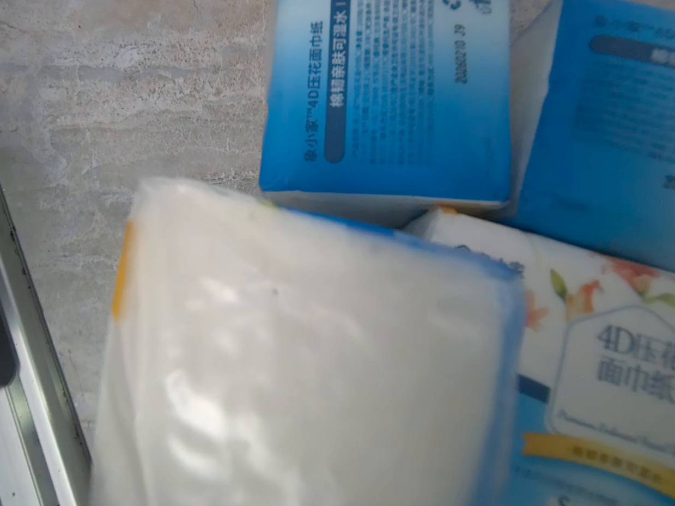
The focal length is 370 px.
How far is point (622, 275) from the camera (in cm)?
11.8
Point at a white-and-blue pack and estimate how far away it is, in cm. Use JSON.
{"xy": [670, 110], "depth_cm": 12.6}
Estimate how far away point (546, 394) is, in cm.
11.3
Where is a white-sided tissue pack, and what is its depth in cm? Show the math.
Position in the image: (387, 124)
Edges: (272, 67), (508, 67)
Size in pixels = 508 - 272 = 236 px
Real size ≈ 8.8 cm
Distance = focal length × real size / size in pixels = 370 × 8.8 / 236 = 13.8 cm
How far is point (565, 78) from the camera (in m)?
0.132
